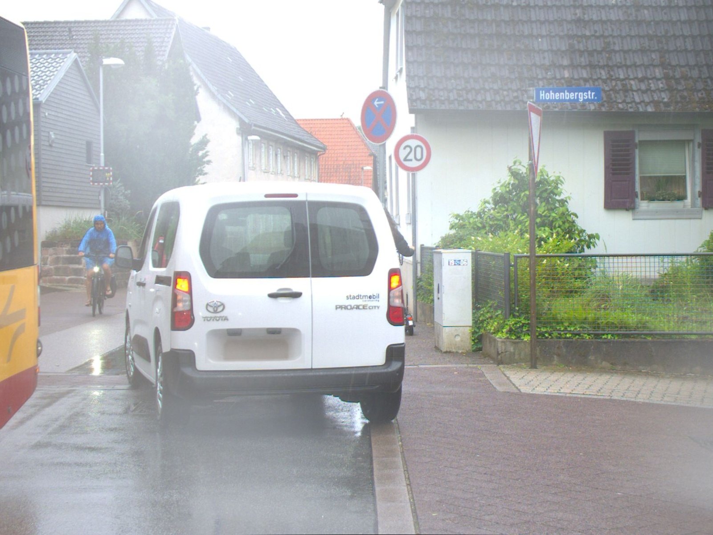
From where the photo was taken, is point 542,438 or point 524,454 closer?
point 524,454

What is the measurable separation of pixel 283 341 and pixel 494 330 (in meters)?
6.41

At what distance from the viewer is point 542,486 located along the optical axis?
9091 millimetres

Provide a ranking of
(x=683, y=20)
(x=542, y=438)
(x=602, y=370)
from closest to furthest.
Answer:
(x=542, y=438), (x=602, y=370), (x=683, y=20)

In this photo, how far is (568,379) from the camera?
1424 cm

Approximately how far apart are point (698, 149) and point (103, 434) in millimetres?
16406

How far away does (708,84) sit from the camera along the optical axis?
972 inches

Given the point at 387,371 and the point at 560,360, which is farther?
the point at 560,360

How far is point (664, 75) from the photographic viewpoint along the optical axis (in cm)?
2497

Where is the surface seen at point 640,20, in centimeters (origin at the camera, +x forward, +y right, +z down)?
(2564, 477, -412)

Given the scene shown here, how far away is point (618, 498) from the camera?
879 centimetres

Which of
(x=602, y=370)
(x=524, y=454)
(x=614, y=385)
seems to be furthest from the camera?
(x=602, y=370)

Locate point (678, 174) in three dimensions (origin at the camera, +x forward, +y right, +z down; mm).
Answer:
(24912, 5266, -1504)

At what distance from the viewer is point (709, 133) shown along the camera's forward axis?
24.6 m

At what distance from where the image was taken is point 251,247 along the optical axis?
10567mm

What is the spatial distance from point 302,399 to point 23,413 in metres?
2.14

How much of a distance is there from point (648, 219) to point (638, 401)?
11770 millimetres

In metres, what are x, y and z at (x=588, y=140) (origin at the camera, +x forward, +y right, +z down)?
(24.55, 3.72, -2.04)

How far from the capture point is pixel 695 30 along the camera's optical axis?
2552 centimetres

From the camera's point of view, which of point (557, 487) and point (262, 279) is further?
point (262, 279)

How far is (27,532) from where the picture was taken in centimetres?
755

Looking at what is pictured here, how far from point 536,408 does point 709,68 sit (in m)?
14.0

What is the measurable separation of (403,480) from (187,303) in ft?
7.36
